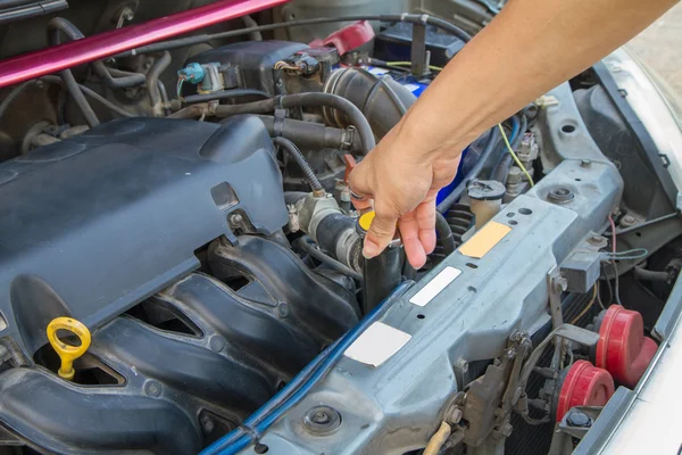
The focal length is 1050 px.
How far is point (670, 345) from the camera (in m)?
1.092
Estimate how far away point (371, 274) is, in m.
1.144
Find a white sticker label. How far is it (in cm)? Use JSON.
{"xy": [376, 344], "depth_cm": 104.7}
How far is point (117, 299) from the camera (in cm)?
103.4
